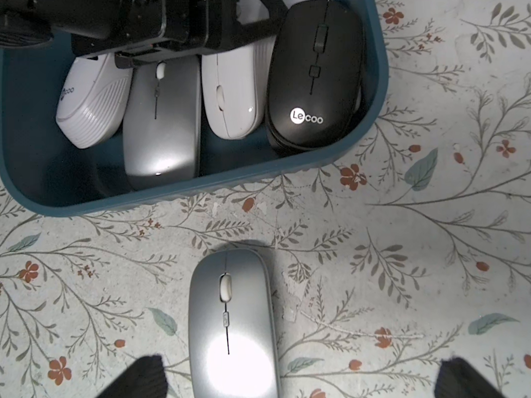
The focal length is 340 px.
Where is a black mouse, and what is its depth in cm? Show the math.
Pixel: (320, 44)
Endpoints: (269, 71), (360, 81)
Apparent span = sqrt((360 - 269)^2 + (81 - 71)^2) = 92 px
Physical span: about 5.7 cm
Distance = focal length * physical span / apparent span = 340 * 5.7 / 92 = 21.1 cm
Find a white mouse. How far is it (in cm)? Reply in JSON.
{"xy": [93, 98], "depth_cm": 23.0}
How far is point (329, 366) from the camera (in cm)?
22.6
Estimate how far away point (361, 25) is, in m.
0.211
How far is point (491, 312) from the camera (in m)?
0.222
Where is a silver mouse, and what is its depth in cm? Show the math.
Pixel: (233, 353)
Endpoints: (188, 348), (275, 340)
Apparent span = sqrt((275 - 188)^2 + (348 - 340)^2) = 87 px
Physical span: about 5.6 cm
Distance = focal length * physical span / apparent span = 340 * 5.6 / 87 = 21.9 cm
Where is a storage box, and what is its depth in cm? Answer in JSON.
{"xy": [63, 180], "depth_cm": 24.1}
